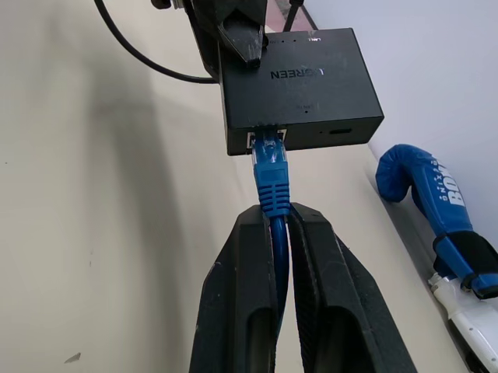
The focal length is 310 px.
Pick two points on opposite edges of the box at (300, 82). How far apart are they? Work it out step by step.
True size ≈ 5.0 cm
Endpoints: (296, 31), (307, 149)
Apparent size = √((307 − 296)² + (149 − 31)²) = 119 px
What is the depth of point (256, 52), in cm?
11.5
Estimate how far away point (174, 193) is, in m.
0.24
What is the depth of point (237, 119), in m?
0.11
